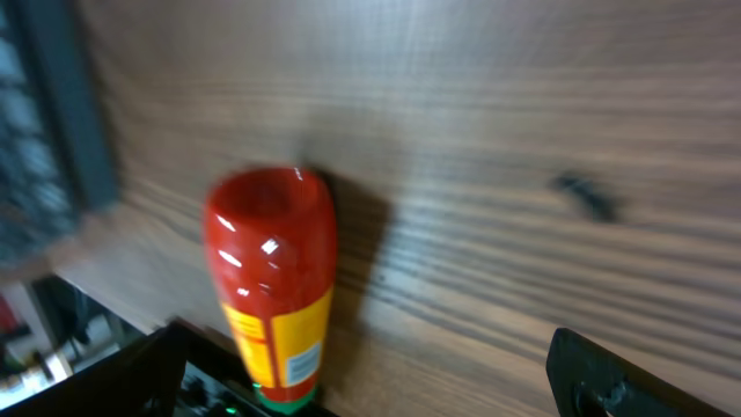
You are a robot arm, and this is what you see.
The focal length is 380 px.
Relative to the hand, does the sauce bottle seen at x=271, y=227 fall on the left or right? Use a full sentence.
Answer: For alignment with the sauce bottle, the direction of travel is left.
In this picture, how far from the camera is the sauce bottle? Tell me briefly.
Answer: The scene depth at the sauce bottle is 15.6 centimeters.
